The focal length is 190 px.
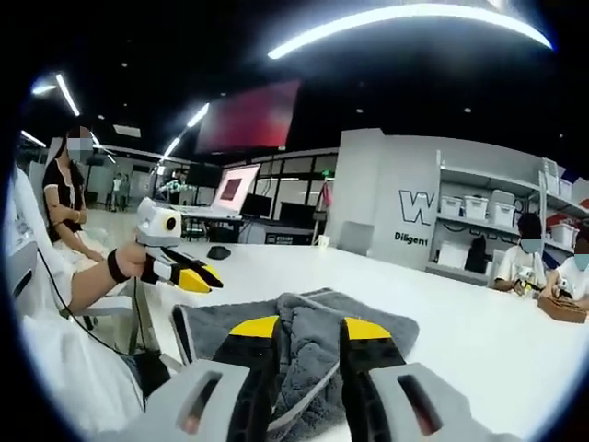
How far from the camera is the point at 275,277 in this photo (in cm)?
52.2

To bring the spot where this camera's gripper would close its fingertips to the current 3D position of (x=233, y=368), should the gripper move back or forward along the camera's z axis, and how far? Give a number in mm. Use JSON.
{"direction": "back", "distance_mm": 76}

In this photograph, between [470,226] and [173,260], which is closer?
[173,260]

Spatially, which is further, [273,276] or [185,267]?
[273,276]

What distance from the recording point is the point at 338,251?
3.956 feet

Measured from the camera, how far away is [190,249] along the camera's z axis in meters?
0.60

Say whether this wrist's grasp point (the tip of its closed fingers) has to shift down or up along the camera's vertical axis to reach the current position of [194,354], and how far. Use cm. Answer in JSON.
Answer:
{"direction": "down", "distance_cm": 7.7}

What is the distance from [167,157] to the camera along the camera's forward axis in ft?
17.31

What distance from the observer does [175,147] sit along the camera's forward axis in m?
4.72

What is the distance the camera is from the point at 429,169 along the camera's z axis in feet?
7.69

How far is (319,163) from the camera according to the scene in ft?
13.97

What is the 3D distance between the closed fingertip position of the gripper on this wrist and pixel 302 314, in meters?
0.15

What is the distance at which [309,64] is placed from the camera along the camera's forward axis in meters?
1.74

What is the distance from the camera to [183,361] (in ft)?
0.48

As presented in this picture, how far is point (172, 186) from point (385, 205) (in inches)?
171.61

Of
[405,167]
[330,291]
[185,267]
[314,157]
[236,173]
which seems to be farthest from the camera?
[314,157]

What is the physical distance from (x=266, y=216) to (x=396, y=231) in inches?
87.31

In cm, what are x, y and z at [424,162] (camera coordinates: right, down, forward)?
(179.2, -100.3, 238.4)

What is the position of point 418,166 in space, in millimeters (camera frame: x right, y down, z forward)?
(1698, -950, 2446)

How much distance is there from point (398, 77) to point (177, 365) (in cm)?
270.6

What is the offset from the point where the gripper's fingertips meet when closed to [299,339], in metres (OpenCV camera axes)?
(-0.017, 0.067, 0.066)

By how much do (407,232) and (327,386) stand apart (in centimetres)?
281.9

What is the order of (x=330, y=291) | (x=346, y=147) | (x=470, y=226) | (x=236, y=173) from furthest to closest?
(x=346, y=147)
(x=470, y=226)
(x=236, y=173)
(x=330, y=291)

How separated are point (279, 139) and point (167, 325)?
2.347 ft

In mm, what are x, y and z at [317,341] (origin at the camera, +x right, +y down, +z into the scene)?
(15, 125, 193)

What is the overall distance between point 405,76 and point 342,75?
0.78 meters

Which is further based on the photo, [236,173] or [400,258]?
[400,258]
